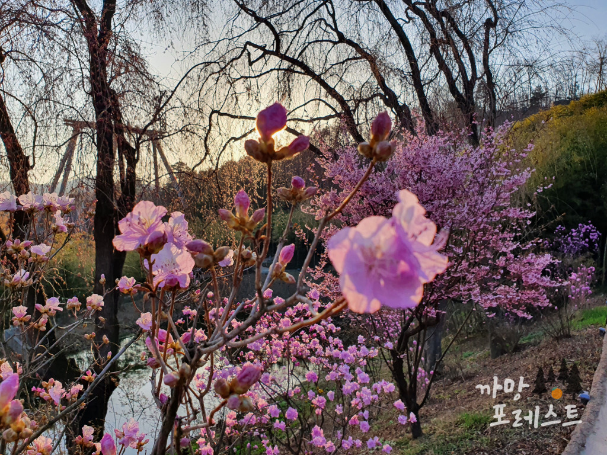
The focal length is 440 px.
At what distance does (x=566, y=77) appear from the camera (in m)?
4.79

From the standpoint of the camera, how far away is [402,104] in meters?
4.44

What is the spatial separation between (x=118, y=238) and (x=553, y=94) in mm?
6106

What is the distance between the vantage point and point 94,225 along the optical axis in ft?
12.1

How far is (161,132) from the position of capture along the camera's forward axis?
3.27m

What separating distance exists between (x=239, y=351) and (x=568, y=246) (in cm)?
536

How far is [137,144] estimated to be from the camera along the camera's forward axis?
3.10 meters

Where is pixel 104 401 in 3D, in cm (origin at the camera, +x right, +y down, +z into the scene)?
(-158, 138, 348)

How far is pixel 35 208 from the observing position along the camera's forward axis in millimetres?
1307

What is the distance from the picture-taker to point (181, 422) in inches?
22.5

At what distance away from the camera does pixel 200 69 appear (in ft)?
13.5

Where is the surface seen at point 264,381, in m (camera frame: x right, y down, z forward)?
(-0.23, 0.90, 2.57)

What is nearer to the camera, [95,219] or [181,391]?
[181,391]

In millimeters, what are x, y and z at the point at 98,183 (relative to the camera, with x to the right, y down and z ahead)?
(-1460, -310, 3127)

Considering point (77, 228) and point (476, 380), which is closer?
point (77, 228)

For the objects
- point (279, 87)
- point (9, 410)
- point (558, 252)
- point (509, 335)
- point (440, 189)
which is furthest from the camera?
point (558, 252)

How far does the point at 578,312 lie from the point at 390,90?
3.71m

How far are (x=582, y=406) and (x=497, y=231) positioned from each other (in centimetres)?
150

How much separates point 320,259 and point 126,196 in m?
1.93

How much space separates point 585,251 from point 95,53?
760 cm

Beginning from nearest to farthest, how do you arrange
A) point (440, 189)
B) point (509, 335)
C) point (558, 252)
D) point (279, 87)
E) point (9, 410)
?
point (9, 410) → point (440, 189) → point (279, 87) → point (509, 335) → point (558, 252)

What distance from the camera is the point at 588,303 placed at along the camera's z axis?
19.7 feet

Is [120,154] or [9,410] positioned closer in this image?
[9,410]
